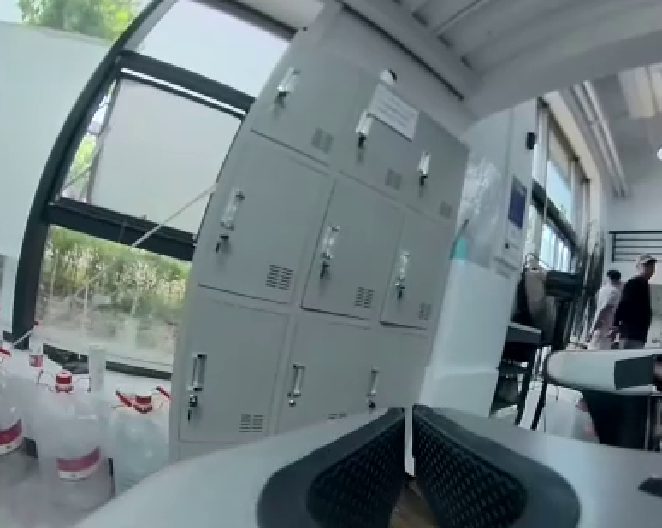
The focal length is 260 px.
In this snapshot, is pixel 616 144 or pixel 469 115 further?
pixel 616 144

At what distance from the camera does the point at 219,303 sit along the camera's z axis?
70.2 cm

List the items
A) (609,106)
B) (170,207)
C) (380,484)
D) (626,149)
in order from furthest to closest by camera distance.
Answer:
1. (626,149)
2. (609,106)
3. (170,207)
4. (380,484)

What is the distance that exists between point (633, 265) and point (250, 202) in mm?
7224

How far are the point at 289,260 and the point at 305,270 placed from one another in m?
0.056

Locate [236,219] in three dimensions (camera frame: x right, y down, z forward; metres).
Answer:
(-0.259, -0.121, 0.720)

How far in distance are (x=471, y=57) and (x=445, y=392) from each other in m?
2.274

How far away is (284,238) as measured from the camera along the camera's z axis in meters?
0.771

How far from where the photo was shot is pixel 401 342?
92.9cm

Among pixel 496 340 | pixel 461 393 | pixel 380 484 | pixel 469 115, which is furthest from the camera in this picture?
pixel 469 115

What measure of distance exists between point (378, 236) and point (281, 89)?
1.882ft

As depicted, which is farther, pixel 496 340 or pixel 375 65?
pixel 375 65

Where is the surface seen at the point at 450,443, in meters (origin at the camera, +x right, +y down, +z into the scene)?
(0.038, 0.062, 0.070)

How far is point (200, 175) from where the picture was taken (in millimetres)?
1372

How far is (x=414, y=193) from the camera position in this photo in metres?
0.956

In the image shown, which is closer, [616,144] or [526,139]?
[526,139]

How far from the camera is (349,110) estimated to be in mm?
845

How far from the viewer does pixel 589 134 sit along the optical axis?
311.8 centimetres

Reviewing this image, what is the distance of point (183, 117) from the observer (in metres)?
1.327

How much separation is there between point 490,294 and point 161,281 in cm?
162.4

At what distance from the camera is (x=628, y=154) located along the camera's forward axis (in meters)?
2.976

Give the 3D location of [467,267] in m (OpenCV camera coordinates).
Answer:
(0.580, 0.010, 1.002)

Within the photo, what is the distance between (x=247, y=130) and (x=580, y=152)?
610.7 cm
